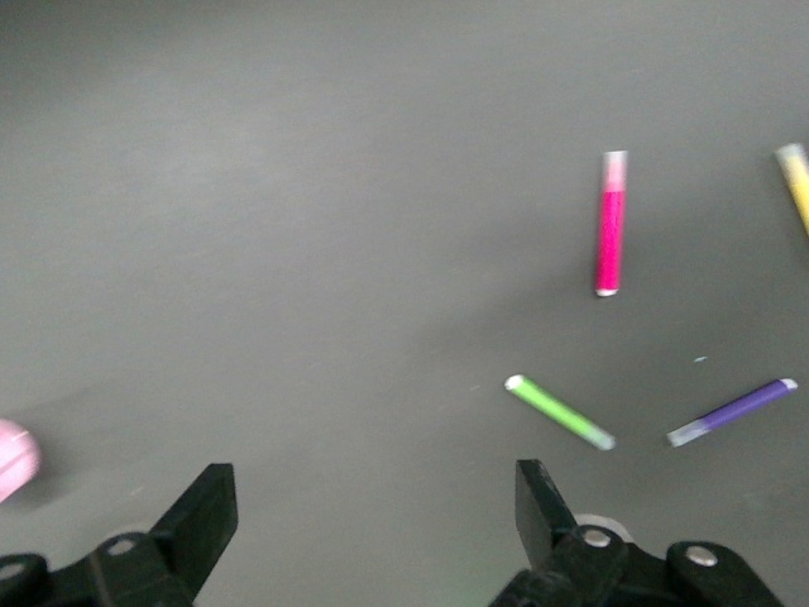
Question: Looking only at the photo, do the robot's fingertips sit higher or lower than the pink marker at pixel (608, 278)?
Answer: Lower

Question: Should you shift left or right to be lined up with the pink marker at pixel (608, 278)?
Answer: Right

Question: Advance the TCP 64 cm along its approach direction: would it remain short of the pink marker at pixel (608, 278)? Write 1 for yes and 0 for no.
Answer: 0

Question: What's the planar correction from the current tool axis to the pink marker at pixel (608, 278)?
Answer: Right 19.8 cm and up 6.4 cm

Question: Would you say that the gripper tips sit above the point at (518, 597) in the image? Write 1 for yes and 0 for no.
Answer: 1

